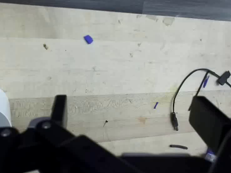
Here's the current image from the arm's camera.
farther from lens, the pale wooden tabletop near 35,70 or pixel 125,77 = pixel 125,77
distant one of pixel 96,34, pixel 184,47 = pixel 184,47
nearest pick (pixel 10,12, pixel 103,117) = pixel 10,12
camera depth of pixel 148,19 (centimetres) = 37.9
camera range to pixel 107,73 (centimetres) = 38.0
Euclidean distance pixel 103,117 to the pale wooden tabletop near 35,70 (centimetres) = 14.5
